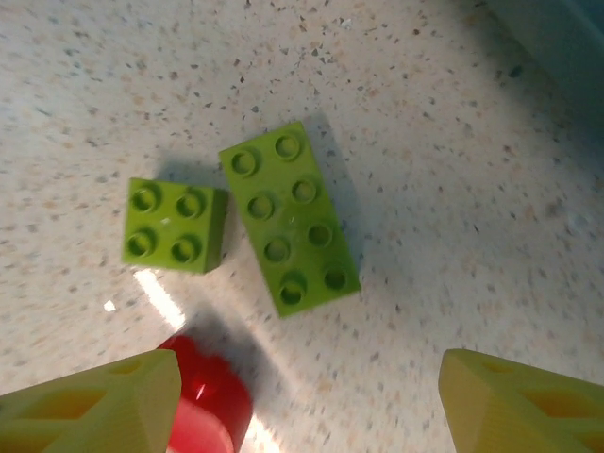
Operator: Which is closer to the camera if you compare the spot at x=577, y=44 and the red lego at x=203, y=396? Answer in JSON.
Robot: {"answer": "spot at x=577, y=44"}
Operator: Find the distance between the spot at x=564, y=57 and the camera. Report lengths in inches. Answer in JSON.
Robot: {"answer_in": 4.3}
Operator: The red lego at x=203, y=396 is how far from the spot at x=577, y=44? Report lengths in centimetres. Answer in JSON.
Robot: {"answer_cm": 15.8}
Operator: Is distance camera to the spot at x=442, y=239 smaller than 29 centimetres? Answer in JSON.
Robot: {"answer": true}
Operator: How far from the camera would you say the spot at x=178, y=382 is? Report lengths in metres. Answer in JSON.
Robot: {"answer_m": 0.094}
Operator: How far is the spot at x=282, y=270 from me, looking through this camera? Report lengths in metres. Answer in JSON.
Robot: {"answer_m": 0.130}
